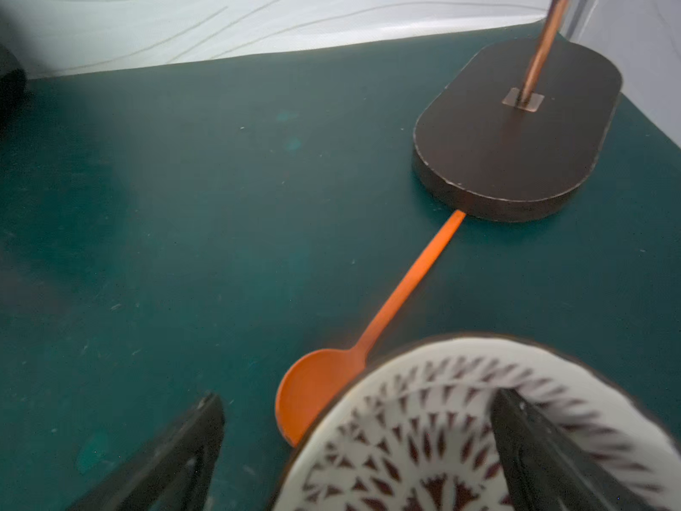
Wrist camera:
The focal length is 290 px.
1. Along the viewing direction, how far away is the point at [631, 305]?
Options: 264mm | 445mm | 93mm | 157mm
157mm
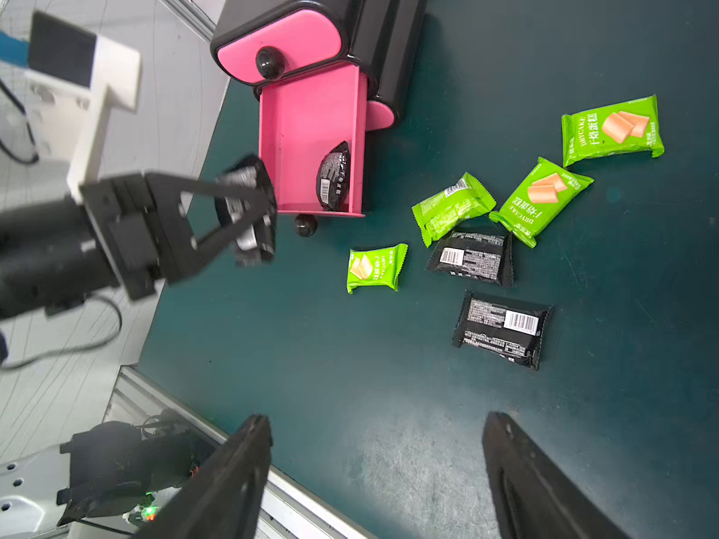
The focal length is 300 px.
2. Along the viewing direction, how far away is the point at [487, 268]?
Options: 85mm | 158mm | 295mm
295mm
